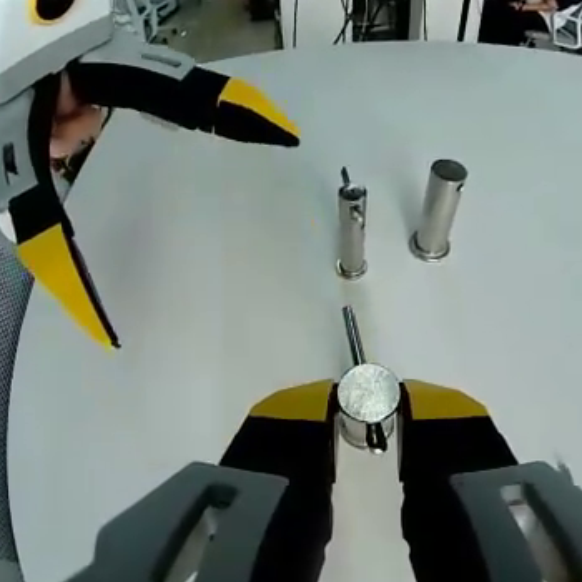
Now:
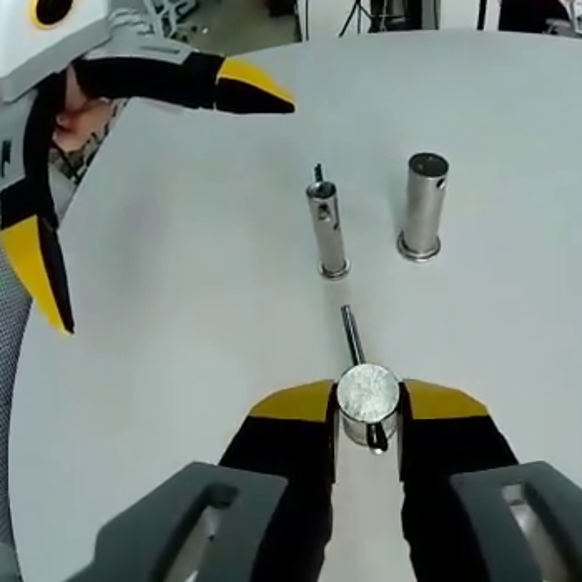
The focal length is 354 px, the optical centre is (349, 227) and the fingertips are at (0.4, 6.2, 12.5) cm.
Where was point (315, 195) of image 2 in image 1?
[346, 196]
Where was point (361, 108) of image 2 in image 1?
[361, 116]
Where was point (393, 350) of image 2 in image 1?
[397, 350]
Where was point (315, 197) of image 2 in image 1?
[346, 198]
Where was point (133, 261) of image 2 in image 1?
[138, 265]
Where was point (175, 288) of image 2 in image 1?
[185, 291]
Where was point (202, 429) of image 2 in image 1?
[205, 430]
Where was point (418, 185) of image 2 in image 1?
[438, 188]
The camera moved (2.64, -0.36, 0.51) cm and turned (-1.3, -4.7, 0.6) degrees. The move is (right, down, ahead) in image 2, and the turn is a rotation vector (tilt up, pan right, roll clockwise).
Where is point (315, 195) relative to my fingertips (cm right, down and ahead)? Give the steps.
Same point in image 1: (346, 196)
Lens distortion: small
Corrected for the turn = (346, 196) rotated by (1.3, 4.7, -0.6) degrees = (375, 188)
Disparity in x = 375 - 315 = 60 px
Pixels from centre = 375 - 349 = 26 px
Depth = (focal length * move right - pixels from centre * move ahead) / disparity = (354 * 2.64 - 26 * 0.51) / 60 = (934.56 - 13.26) / 60 = 921.3 / 60 = 15.4 cm
Right of the camera = (x - centre x) * depth / focal length = (315 - 349) * 15.4 / 354 = -1.5 cm
Down from the camera = (y - centre y) * depth / focal length = (195 - 227) * 15.4 / 354 = -1.4 cm
Offset = (right, down, depth) - fingertips = (-1.5, -1.4, 15.4) - (0.4, 6.2, 12.5) = (-1.9, -7.6, 2.9) cm
Would closing now pinch that exact spot? no
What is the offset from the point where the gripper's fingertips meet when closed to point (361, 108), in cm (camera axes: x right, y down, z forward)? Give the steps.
Same point in image 1: (361, 116)
Lens distortion: small
Corrected for the turn = (361, 116) rotated by (1.3, 4.7, -0.6) degrees = (389, 106)
Disparity in x = 389 - 361 = 28 px
Pixels from centre = 389 - 349 = 40 px
Depth = (focal length * move right - pixels from centre * move ahead) / disparity = (354 * 2.64 - 40 * 0.51) / 28 = (934.56 - 20.4) / 28 = 914.16 / 28 = 32.6 cm
Right of the camera: about 1.2 cm
Down from the camera: about -11.4 cm
Offset = (right, down, depth) - fingertips = (1.2, -11.4, 32.6) - (0.4, 6.2, 12.5) = (0.8, -17.6, 20.1) cm
Would closing now pinch that exact spot? no
